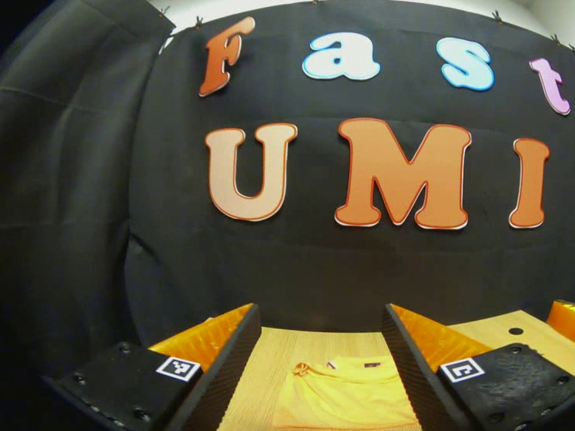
How far are the spot at [372, 355] and the black booth wall at [322, 266] from each other?

Close to 324 mm.

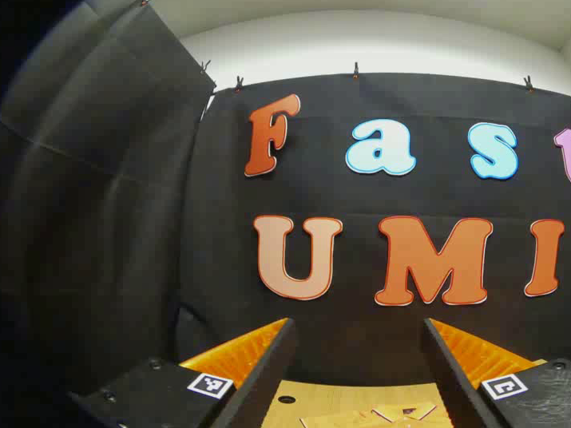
How far are the spot at [523, 247] and the spot at [489, 139] from each other?

Close to 433 mm.

